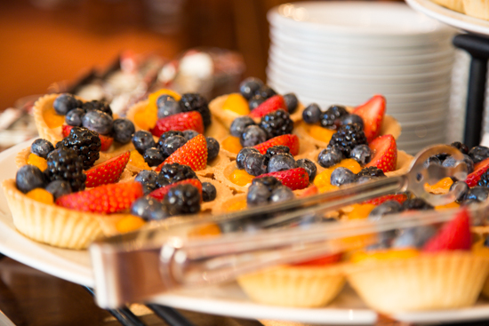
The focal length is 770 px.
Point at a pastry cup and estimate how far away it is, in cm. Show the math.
Pixel: (294, 285)
Endpoints: (241, 288), (344, 282)
Size in the image = sqrt((344 - 241)**2 + (288 - 282)**2) = 103 px
Physical size ~ 5.4 cm
Distance = focal length * physical size / size in the image = 770 * 5.4 / 103 = 40.4 cm
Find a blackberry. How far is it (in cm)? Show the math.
Pixel: (67, 167)
Endpoints: (52, 151), (84, 188)
Size in the image = sqrt((84 - 52)**2 + (188 - 151)**2) = 49 px
Physical size ~ 3.0 cm
Distance = focal length * physical size / size in the image = 770 * 3.0 / 49 = 47.1 cm
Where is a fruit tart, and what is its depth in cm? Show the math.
Pixel: (82, 116)
Endpoints: (34, 107), (132, 135)
Size in the image = sqrt((132 - 34)**2 + (135 - 107)**2) = 102 px
Physical size ~ 7.7 cm
Distance = focal length * physical size / size in the image = 770 * 7.7 / 102 = 58.1 cm
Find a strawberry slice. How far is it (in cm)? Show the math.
Pixel: (103, 198)
Endpoints: (56, 203), (142, 193)
Size in the image = sqrt((142 - 56)**2 + (203 - 193)**2) = 87 px
Physical size ~ 5.2 cm
Distance = focal length * physical size / size in the image = 770 * 5.2 / 87 = 46.0 cm
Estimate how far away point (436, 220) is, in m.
0.40
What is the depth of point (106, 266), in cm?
37.5
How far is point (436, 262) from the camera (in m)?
0.39
